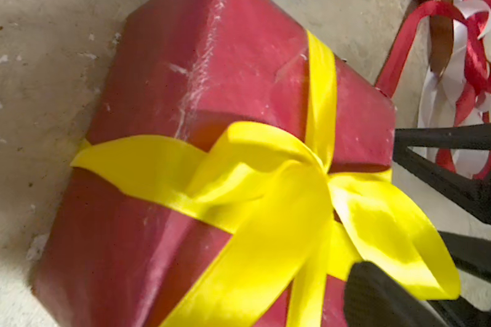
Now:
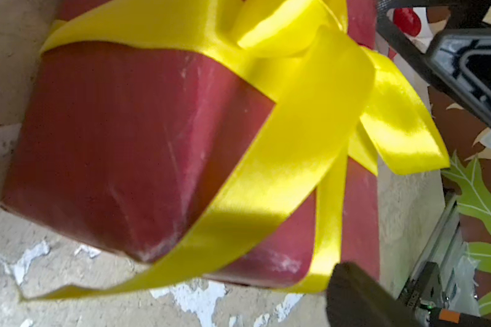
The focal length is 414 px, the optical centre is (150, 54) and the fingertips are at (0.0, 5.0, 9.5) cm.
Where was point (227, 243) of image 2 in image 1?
out of view
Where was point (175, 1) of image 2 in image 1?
[147, 158]
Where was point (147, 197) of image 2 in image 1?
[110, 320]
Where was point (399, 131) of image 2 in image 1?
[394, 259]
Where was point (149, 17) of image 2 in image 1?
[129, 167]
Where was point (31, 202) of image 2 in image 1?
[48, 305]
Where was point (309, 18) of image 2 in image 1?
[263, 171]
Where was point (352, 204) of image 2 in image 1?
[336, 326]
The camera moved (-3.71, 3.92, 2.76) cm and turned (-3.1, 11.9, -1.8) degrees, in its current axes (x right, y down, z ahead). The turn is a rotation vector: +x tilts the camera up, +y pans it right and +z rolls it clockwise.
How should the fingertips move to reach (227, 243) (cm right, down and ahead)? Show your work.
Match in image 1: out of view, so can't triangulate
Depth by eye: about 9.1 cm
Right of the camera: about 1.7 cm
Down from the camera: about 3.9 cm
From the fingertips = (right, down, depth) - fingertips = (1.7, 3.9, 9.1) - (0.0, 5.0, 9.5) = (1.7, -1.1, -0.4) cm
If I closed now, would that point be between the fingertips? maybe
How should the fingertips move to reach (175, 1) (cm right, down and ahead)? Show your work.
Match in image 1: (147, 158)
Lens distortion: small, but non-square pixels can throw off triangulation
Depth by eye: about 10.7 cm
Right of the camera = (x - centre x) * depth / focal length = (175 - 150) * 10.7 / 414 = 0.6 cm
Down from the camera = (y - centre y) * depth / focal length = (1 - 54) * 10.7 / 414 = -1.4 cm
From the fingertips = (right, down, depth) - fingertips = (0.6, -1.4, 10.7) - (0.0, 5.0, 9.5) = (0.6, -6.4, 1.2) cm
If I closed now, would that point be between the fingertips? no
